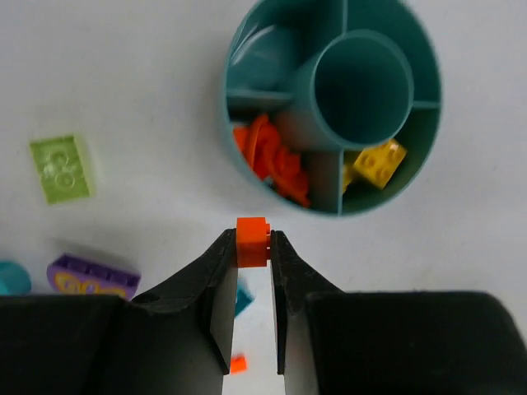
Operator: How wide must the gripper open to fit around the lime green brick at pixel (x=62, y=170) in cm? Return JSON.
Robot: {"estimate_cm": 3.3}
